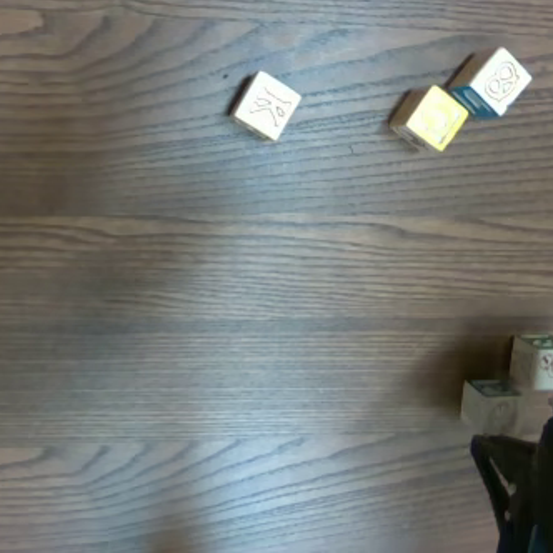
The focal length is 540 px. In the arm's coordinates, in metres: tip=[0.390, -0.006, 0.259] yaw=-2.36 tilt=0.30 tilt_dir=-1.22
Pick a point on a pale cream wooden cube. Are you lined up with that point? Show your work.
Pale cream wooden cube: at (265, 109)
Where the gripper would land: (190, 231)
Gap right in the picture: about 0.044 m
Gap up in the picture: about 0.077 m
Picture right, in the arm's axes = (cos(yaw), sin(yaw)) = (cos(-2.36), sin(-2.36)) = (-0.710, -0.704)
Picture up, in the arm's axes = (-sin(yaw), cos(yaw)) = (0.704, -0.710)
Move = gap right * picture right + gap up * picture up = 0.044 * (-0.710, -0.704) + 0.077 * (0.704, -0.710) = (0.023, -0.086) m
Target = tip + move = (0.390, -0.006) + (0.023, -0.086) = (0.413, -0.092) m
Distance to move = sqrt(0.023^2 + (-0.086)^2) = 0.089 m
Lined up (within 0.02 m)? 0.089 >= 0.02, so no
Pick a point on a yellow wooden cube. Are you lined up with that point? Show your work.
Yellow wooden cube: at (428, 119)
Where the gripper would land: (190, 231)
Gap right in the picture: about 0.143 m
Gap up in the picture: about 0.072 m
Picture right, in the arm's axes = (cos(yaw), sin(yaw)) = (cos(-2.36), sin(-2.36)) = (-0.710, -0.704)
Picture up, in the arm's axes = (-sin(yaw), cos(yaw)) = (0.704, -0.710)
Move = gap right * picture right + gap up * picture up = 0.143 * (-0.710, -0.704) + 0.072 * (0.704, -0.710) = (-0.051, -0.152) m
Target = tip + move = (0.390, -0.006) + (-0.051, -0.152) = (0.339, -0.158) m
Distance to move = sqrt((-0.051)^2 + (-0.152)^2) = 0.160 m
Lined up (within 0.02 m)? 0.160 >= 0.02, so no
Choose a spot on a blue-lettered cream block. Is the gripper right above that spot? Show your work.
Blue-lettered cream block: at (492, 80)
Where the gripper would land: (190, 231)
Gap right in the picture: about 0.182 m
Gap up in the picture: about 0.095 m
Picture right, in the arm's axes = (cos(yaw), sin(yaw)) = (cos(-2.36), sin(-2.36)) = (-0.710, -0.704)
Picture up, in the arm's axes = (-sin(yaw), cos(yaw)) = (0.704, -0.710)
Move = gap right * picture right + gap up * picture up = 0.182 * (-0.710, -0.704) + 0.095 * (0.704, -0.710) = (-0.062, -0.196) m
Target = tip + move = (0.390, -0.006) + (-0.062, -0.196) = (0.328, -0.202) m
Distance to move = sqrt((-0.062)^2 + (-0.196)^2) = 0.206 m
Lined up (within 0.02 m)? 0.206 >= 0.02, so no
